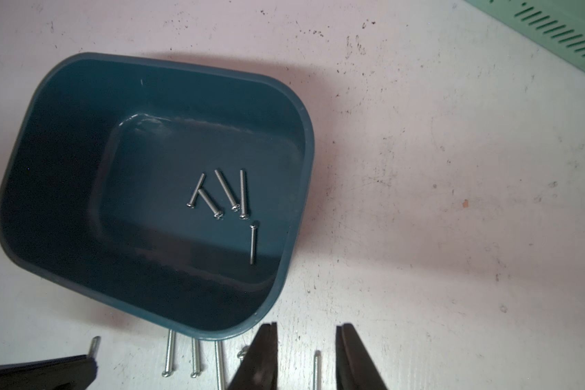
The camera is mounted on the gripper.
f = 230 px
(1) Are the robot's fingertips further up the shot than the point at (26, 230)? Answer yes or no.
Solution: no
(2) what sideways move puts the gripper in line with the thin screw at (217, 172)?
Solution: 9.4 centimetres to the left
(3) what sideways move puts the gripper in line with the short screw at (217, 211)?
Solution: 9.1 centimetres to the left
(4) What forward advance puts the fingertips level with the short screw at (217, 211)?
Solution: ~12.7 centimetres
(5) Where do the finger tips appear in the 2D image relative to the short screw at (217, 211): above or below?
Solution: below
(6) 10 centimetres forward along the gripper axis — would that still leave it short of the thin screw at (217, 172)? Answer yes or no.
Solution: yes
